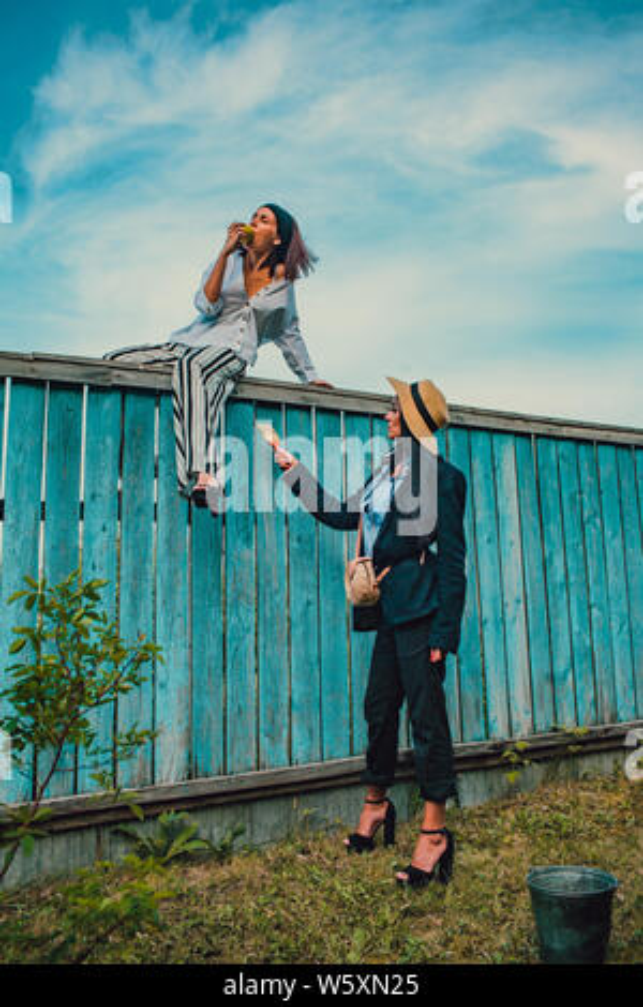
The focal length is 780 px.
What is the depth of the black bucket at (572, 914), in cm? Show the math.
Opposite edges: (572, 865), (572, 963)
Actual span ≈ 32.7 cm
Span in the image = 963 − 865 = 98 px
Depth = focal length × actual span / span in the image = 780 × 32.7 / 98 = 260.3 cm
